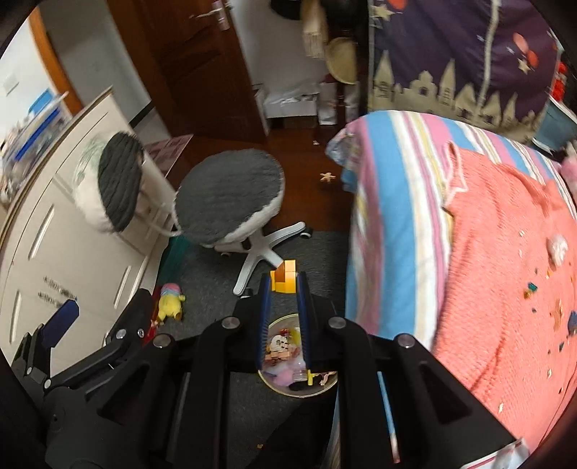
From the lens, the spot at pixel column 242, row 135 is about 1459 mm away.
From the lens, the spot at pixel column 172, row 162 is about 1543 mm away.
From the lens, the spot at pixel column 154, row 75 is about 1182 mm away.
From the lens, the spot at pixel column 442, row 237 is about 302 mm away.
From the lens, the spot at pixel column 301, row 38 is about 936 mm away.
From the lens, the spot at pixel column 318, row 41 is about 681 mm away.
